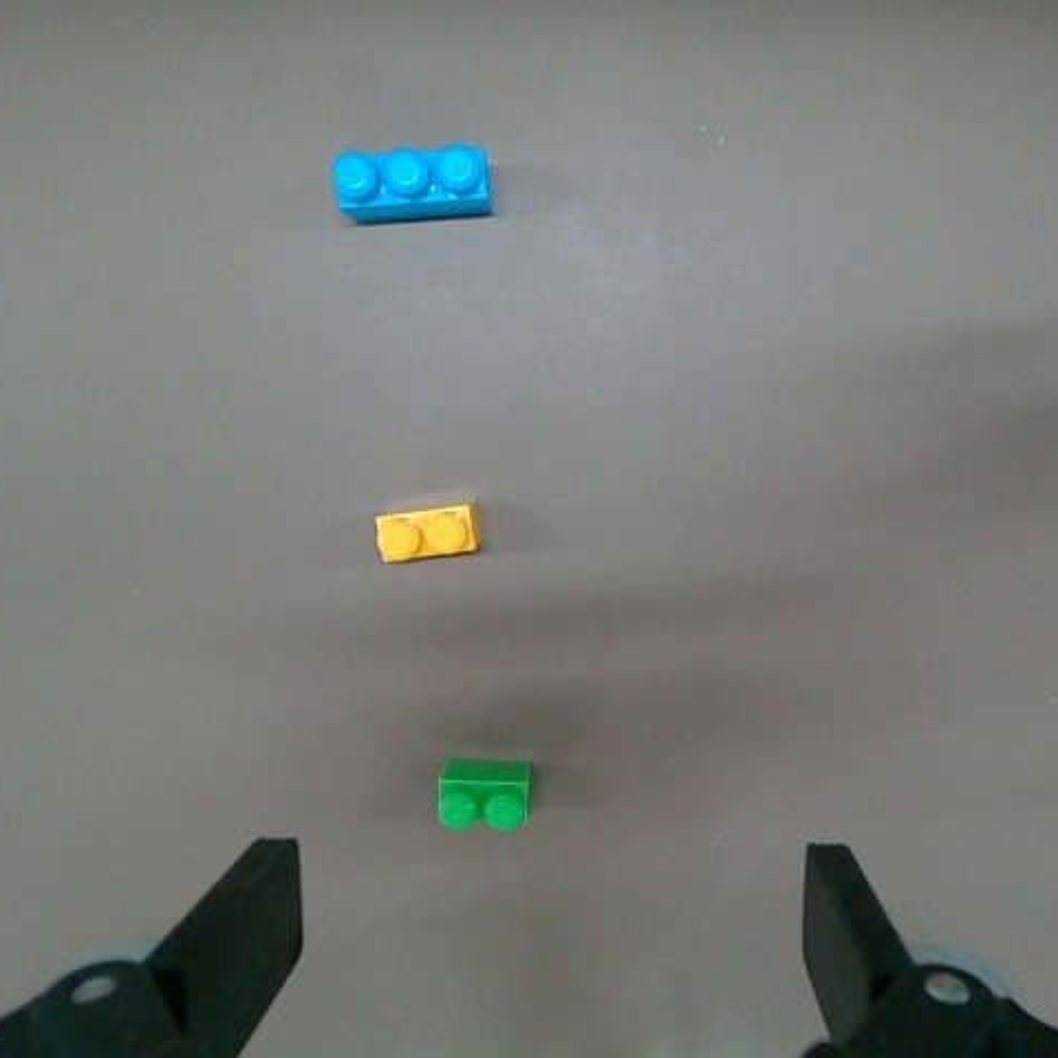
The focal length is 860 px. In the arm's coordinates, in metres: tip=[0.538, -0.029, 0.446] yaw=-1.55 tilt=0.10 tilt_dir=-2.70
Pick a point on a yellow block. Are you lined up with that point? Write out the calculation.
Yellow block: pixel (444, 530)
Spot straight below the gripper: (570, 512)
Gap right in the image ≈ -0.083 m
Gap up in the image ≈ -0.001 m
Image right, in the arm's axes = (cos(yaw), sin(yaw)) = (cos(-1.55), sin(-1.55)) = (0.021, -1.000)
Image up, in the arm's axes = (-sin(yaw), cos(yaw)) = (1.000, 0.021)
Move = gap right · image right + gap up · image up = -0.083 · (0.021, -1.000) + (-0.001) · (1.000, 0.021) = (-0.003, 0.083) m
Goal = tip + move = (0.538, -0.029) + (-0.003, 0.083) = (0.535, 0.054) m
Length of the move = √((-0.003)² + 0.083²) = 0.083 m
Lined up (within 0.02 m)? 0.083 ≥ 0.02, so no
